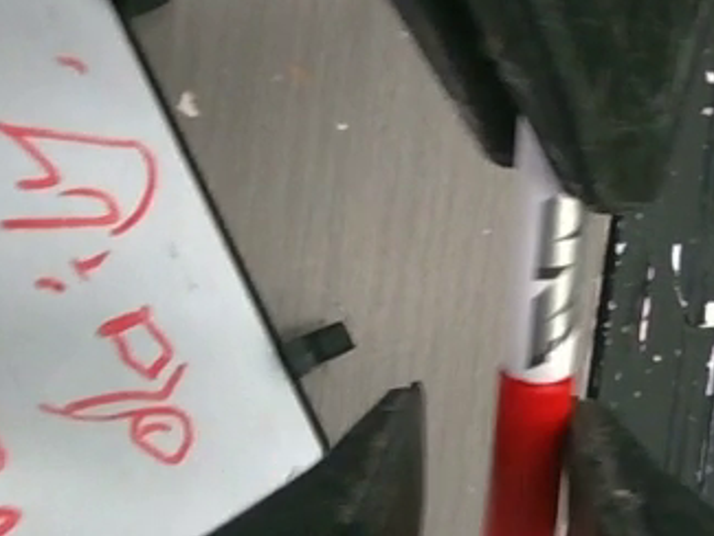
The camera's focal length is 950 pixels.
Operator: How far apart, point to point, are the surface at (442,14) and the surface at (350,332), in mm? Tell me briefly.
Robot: Somewhere around 310 mm.
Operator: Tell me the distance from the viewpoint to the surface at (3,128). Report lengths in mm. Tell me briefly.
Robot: Depth: 316 mm.
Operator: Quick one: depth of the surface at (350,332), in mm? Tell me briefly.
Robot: Depth: 416 mm.
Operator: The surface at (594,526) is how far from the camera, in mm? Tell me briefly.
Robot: The surface at (594,526) sits about 93 mm away.
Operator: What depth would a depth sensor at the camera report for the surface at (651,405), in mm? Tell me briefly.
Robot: It's about 436 mm away.
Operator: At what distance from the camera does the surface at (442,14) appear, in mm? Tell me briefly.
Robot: 111 mm.
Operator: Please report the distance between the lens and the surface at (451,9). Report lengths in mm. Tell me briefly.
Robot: Roughly 111 mm.
